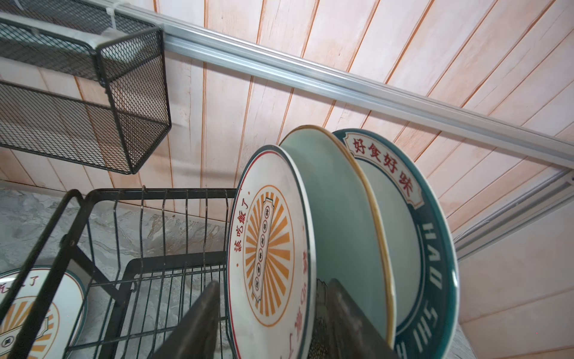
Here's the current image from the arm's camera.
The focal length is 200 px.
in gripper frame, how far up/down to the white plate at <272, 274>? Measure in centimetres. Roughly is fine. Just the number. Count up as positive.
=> -5
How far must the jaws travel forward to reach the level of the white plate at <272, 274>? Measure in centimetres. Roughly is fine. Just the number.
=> 5
